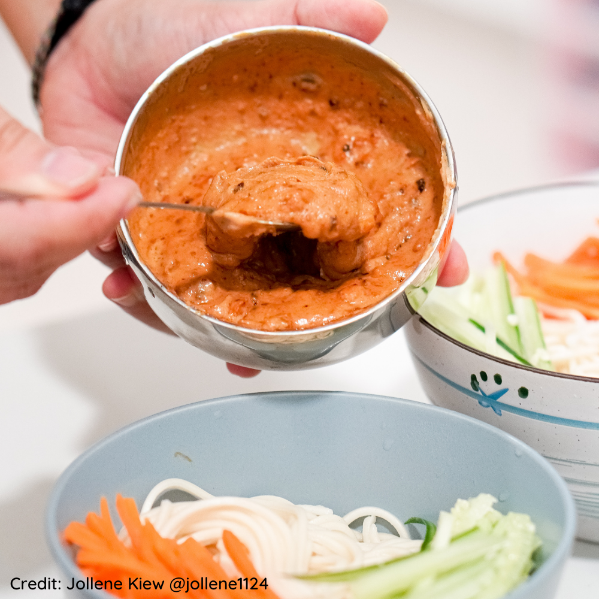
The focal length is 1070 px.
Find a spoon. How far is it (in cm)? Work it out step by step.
Pixel: (227, 216)
Edge pixels: (139, 202), (299, 229)
Span in the image = √((299 − 139)² + (229 − 202)²) = 162 px
True span ≈ 5.4 cm
Depth = focal length × true span ÷ span in the image = 1070 × 5.4 ÷ 162 = 35.7 cm
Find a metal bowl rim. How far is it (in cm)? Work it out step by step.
Pixel: (363, 47)
Edge pixels: (121, 133), (452, 212)
Span in the image = √((452 − 121)² + (212 − 133)²) = 340 px
True span ≈ 11.7 cm
Depth = focal length × true span ÷ span in the image = 1070 × 11.7 ÷ 340 = 36.8 cm
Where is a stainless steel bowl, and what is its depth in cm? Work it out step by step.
Pixel: (314, 338)
Edge pixels: (292, 26), (295, 369)
Span in the image = √((295 − 292)² + (369 − 26)²) = 343 px
True span ≈ 11.8 cm
Depth = focal length × true span ÷ span in the image = 1070 × 11.8 ÷ 343 = 36.8 cm
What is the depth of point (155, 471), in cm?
38.1
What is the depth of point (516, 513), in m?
0.356
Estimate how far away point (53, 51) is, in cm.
54.1
